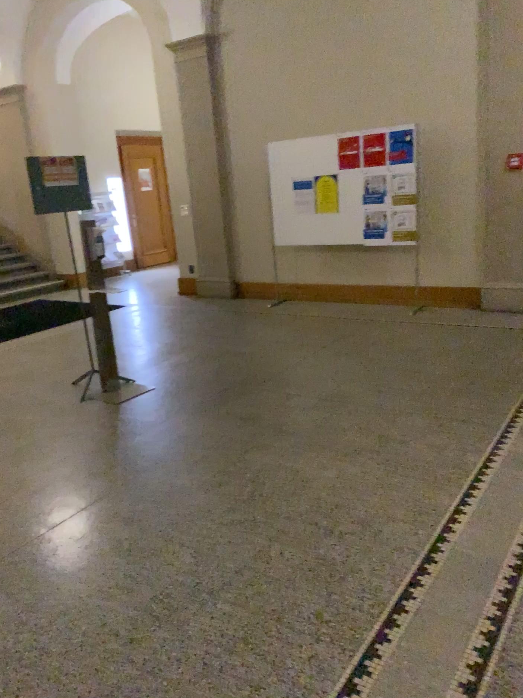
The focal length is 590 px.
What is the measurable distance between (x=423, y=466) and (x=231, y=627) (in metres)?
1.45

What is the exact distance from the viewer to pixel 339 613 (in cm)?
213

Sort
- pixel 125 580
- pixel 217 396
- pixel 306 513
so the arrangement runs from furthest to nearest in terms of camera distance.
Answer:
pixel 217 396
pixel 306 513
pixel 125 580

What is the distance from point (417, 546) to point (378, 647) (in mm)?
588

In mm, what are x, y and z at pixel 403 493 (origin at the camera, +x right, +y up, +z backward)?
(692, -705, -2892)

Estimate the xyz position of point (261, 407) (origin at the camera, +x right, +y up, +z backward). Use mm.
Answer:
(3, -410, -4148)

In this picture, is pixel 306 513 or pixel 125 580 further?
pixel 306 513

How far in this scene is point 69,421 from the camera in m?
4.17

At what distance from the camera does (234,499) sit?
2979mm

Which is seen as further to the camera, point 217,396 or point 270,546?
point 217,396

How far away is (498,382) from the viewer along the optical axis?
4.15 m

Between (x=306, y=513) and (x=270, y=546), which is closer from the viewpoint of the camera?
(x=270, y=546)

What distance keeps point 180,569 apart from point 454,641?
108 cm

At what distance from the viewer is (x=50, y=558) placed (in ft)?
8.55

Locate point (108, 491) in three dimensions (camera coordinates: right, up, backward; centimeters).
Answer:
(-81, -75, -316)

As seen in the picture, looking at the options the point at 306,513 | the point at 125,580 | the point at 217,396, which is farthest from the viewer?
the point at 217,396

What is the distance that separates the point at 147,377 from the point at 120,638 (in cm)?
302

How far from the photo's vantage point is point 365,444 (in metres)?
3.47

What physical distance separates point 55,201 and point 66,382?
59.0 inches

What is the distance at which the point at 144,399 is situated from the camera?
4.49 m

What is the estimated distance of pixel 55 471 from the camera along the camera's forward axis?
3.43 meters

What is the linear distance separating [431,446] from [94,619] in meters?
1.99

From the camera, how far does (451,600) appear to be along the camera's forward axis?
7.06ft
